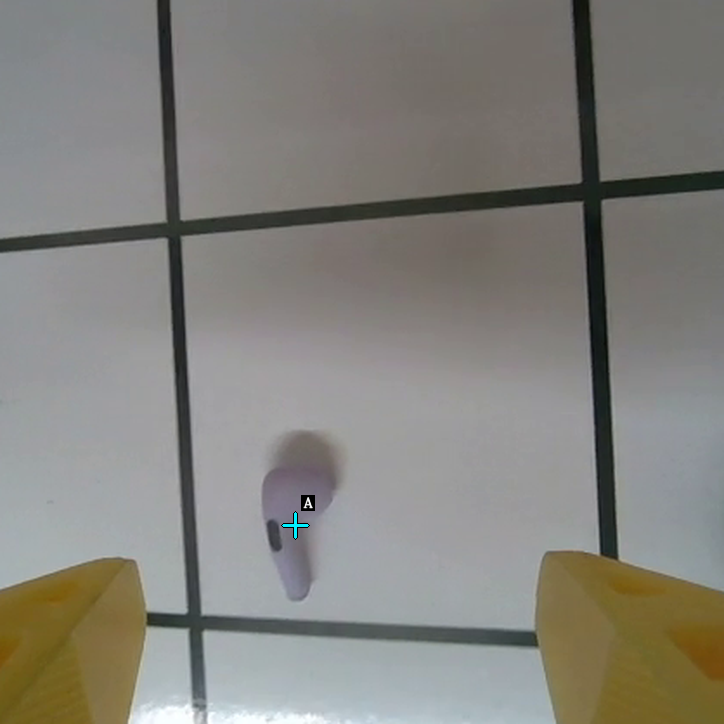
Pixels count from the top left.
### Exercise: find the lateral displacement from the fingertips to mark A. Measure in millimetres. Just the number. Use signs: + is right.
-9

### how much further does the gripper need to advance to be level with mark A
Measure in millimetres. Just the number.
58

